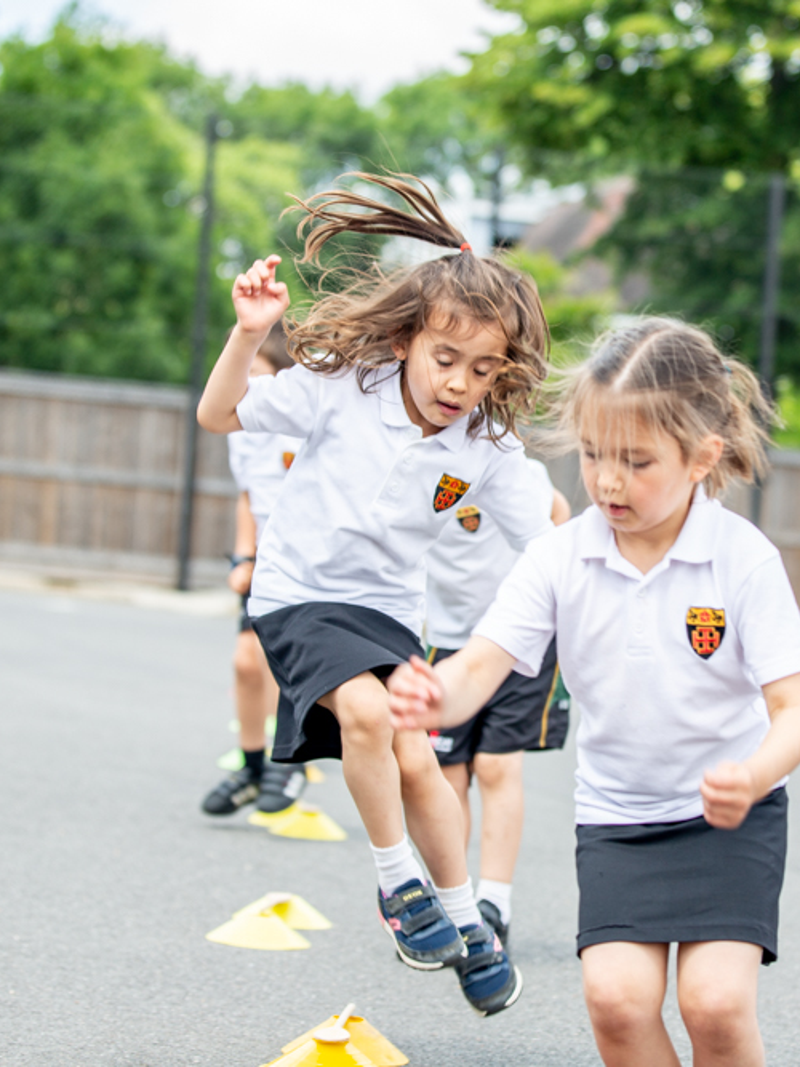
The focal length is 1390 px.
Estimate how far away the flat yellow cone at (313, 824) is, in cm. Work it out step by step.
Edge pixels: (269, 828), (347, 835)
Physical size ≈ 29.9 cm
Size in pixels = √((347 − 269)² + (835 − 828)²) = 78 px
Distance from the camera = focal length × physical size ÷ size in pixels = 1390 × 29.9 ÷ 78 = 532.8 cm
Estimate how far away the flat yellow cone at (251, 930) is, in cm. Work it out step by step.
Edge pixels: (206, 939), (309, 943)
Physical size ≈ 29.8 cm
Size in pixels = √((309 − 206)² + (943 − 939)²) = 103 px
Distance from the camera = focal length × physical size ÷ size in pixels = 1390 × 29.8 ÷ 103 = 402.2 cm
